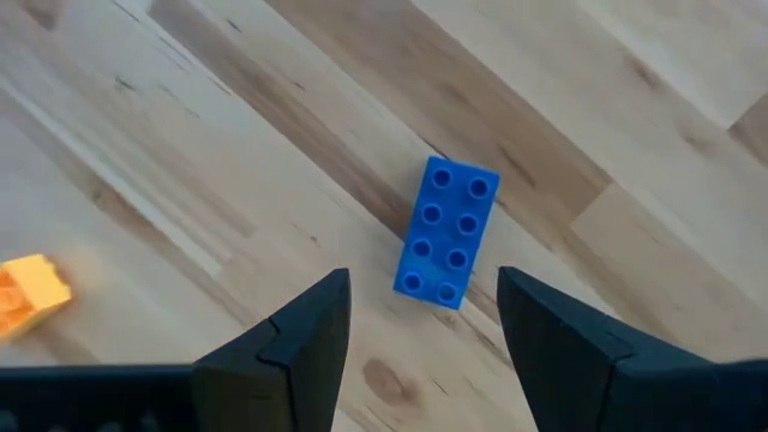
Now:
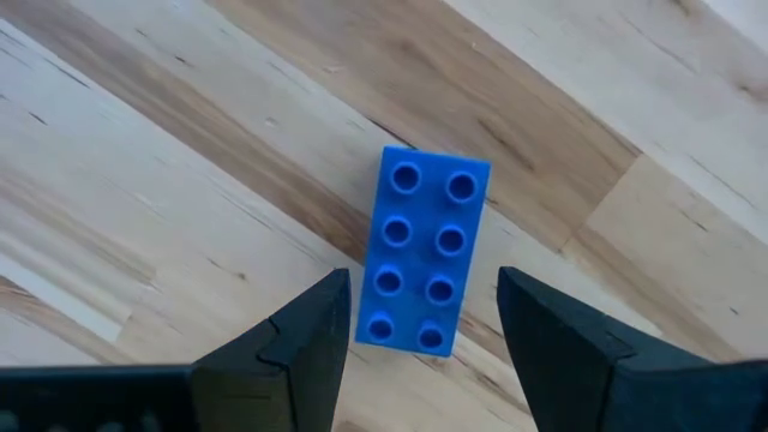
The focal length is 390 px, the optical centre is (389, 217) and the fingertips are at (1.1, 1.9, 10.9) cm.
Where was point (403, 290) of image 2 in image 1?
[431, 256]
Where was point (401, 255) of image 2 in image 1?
[432, 230]
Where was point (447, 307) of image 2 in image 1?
[460, 272]
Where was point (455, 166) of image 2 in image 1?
[475, 173]
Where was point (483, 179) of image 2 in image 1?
[493, 184]
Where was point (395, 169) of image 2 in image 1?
[435, 172]
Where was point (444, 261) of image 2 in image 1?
[462, 238]
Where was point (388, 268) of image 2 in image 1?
[422, 238]
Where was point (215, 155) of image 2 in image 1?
[310, 151]
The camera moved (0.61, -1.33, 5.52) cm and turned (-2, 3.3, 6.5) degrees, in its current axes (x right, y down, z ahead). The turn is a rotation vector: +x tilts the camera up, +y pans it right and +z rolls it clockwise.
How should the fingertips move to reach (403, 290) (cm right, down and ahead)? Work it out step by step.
Match in image 1: (431, 256)
Lens distortion: small
Without the rotation = (431, 256) rotated by (2, -3.3, -6.5) degrees = (412, 238)
Parallax in y = 238 − 290 = -52 px
Pixels from centre = 238 − 217 = 21 px
Depth = (focal length × move down − pixels from centre × move ahead) / parallax = (390 × (-1.33) − 21 × 5.52) / (-52) = (-518.7 − 115.92) / (-52) = -634.62 / (-52) = 12.2 cm
Right of the camera = (x − centre x) × depth / focal length = (403 − 389) × 12.2 / 390 = 0.4 cm
Down from the camera = (y − centre y) × depth / focal length = (290 − 217) × 12.2 / 390 = 2.3 cm
From the fingertips = (right, down, depth) − fingertips = (0.4, 2.3, 12.2) − (1.1, 1.9, 10.9) = (-0.7, 0.4, 1.3) cm
Between the fingers? maybe
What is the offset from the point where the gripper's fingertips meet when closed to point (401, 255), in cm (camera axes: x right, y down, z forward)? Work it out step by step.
Match in image 1: (432, 230)
Lens distortion: small
Without the rotation = (432, 230) rotated by (2, -3.3, -6.5) degrees = (410, 213)
Parallax in y = 213 − 255 = -42 px
Pixels from centre = 213 − 217 = -4 px
Depth = (focal length × move down − pixels from centre × move ahead) / parallax = (390 × (-1.33) − (-4) × 5.52) / (-42) = (-518.7 − (-22.08)) / (-42) = -496.62 / (-42) = 11.8 cm
Right of the camera = (x − centre x) × depth / focal length = (401 − 389) × 11.8 / 390 = 0.4 cm
Down from the camera = (y − centre y) × depth / focal length = (255 − 217) × 11.8 / 390 = 1.1 cm
From the fingertips = (right, down, depth) − fingertips = (0.4, 1.1, 11.8) − (1.1, 1.9, 10.9) = (-0.7, -0.8, 0.9) cm
Between the fingers? maybe
